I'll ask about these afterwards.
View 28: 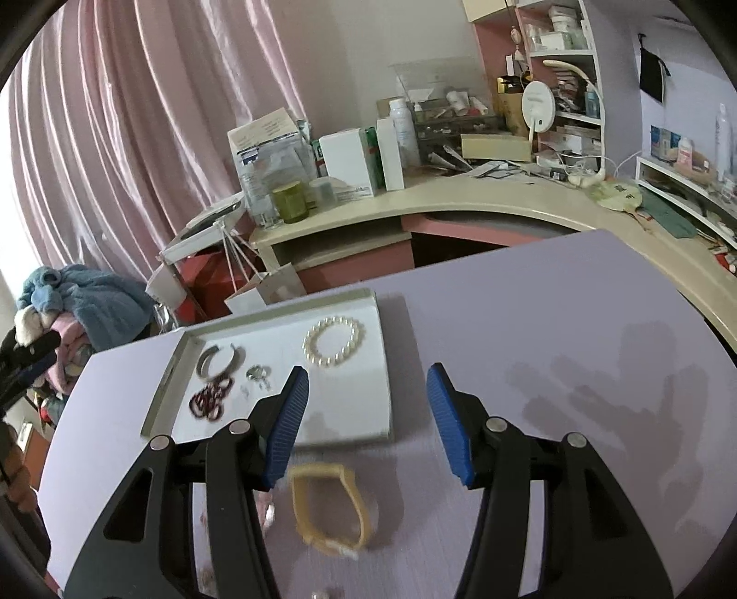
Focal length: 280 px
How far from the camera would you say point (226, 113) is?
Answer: 29.5 inches.
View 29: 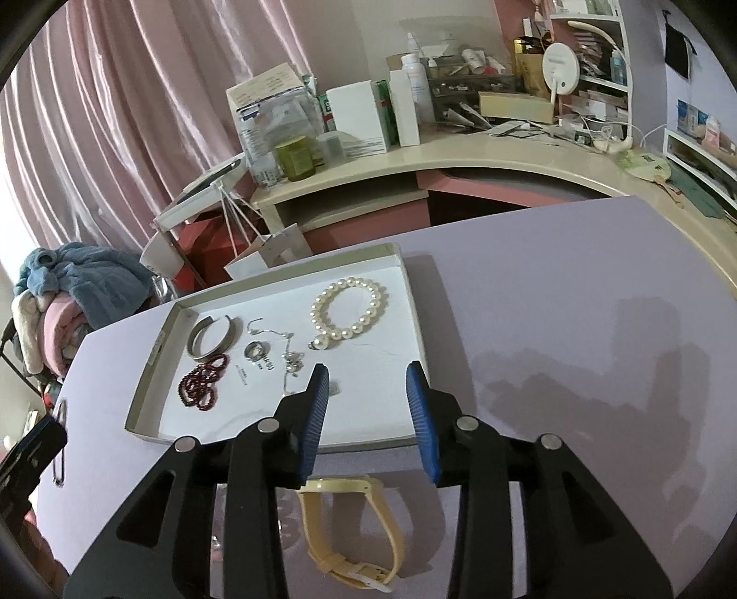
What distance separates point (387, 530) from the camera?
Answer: 4.4 inches.
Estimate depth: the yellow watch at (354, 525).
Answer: 5.3 inches.
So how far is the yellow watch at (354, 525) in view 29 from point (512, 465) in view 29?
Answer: 5.1 inches.
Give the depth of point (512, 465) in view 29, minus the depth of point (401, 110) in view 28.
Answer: -26.3 inches.
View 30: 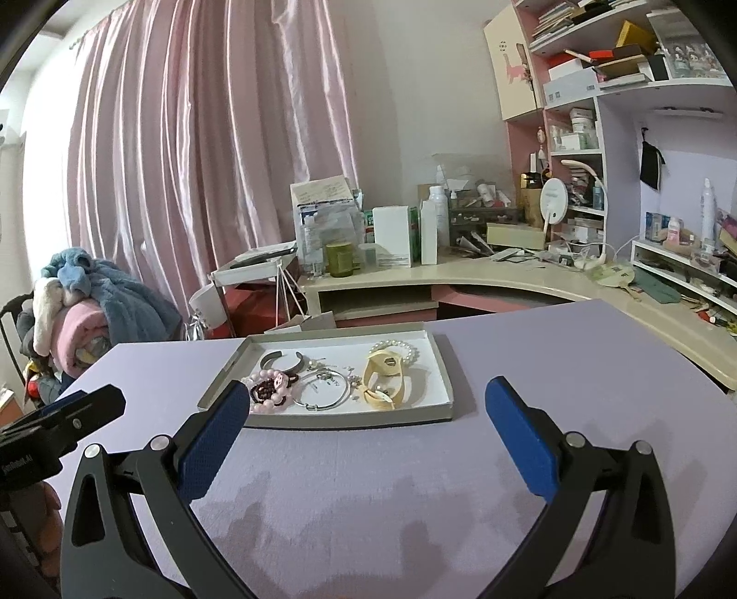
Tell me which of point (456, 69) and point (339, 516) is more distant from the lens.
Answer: Point (456, 69).
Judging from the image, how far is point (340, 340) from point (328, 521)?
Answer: 11.4 inches.
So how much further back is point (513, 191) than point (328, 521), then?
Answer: 34.6 inches.
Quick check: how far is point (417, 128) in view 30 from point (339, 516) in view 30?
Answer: 48.3 inches.
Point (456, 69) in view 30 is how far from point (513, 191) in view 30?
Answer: 24.5 inches.
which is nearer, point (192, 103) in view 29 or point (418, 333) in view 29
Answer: Point (418, 333) in view 29.
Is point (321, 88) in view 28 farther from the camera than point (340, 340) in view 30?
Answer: Yes.
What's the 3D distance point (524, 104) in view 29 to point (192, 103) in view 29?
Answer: 38.9 inches.
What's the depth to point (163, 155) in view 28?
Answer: 29.3 inches.
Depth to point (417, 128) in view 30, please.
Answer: 39.7 inches.
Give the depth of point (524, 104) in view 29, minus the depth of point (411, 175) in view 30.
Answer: -20.5 inches.
